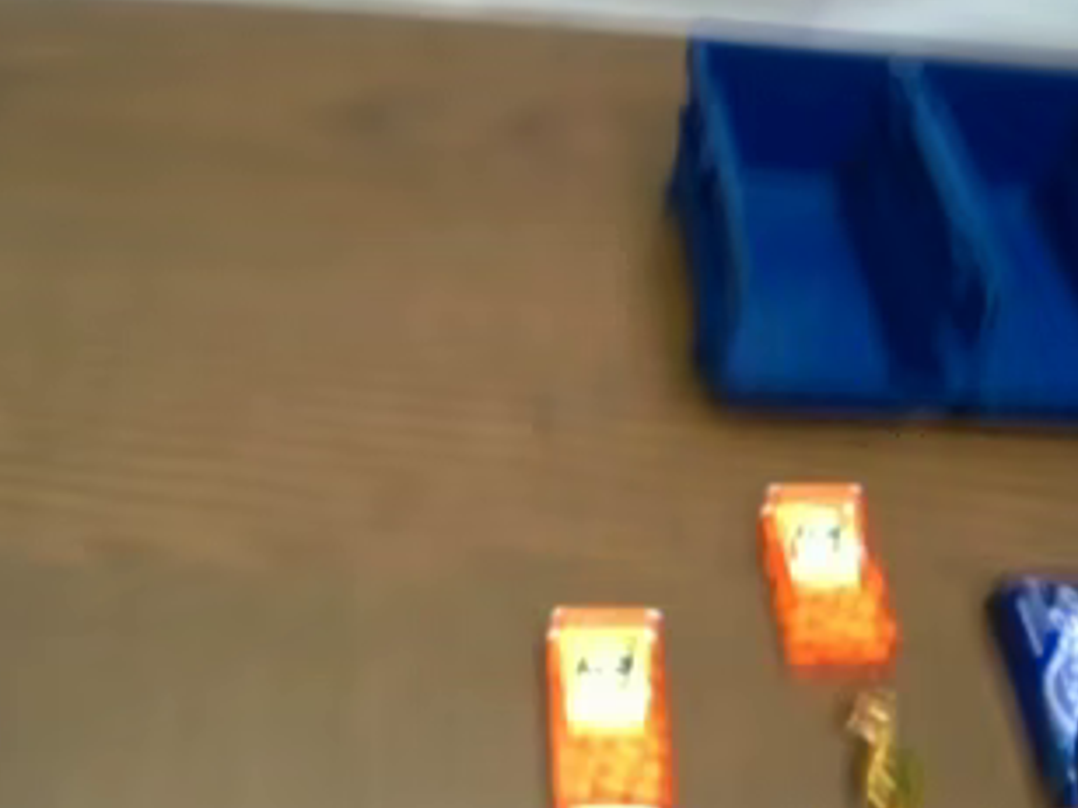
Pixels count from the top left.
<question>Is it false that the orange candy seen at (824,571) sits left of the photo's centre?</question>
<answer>yes</answer>
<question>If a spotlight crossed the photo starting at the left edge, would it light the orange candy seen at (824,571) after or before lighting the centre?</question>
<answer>after</answer>
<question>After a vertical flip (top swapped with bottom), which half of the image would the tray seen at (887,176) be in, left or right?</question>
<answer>right</answer>
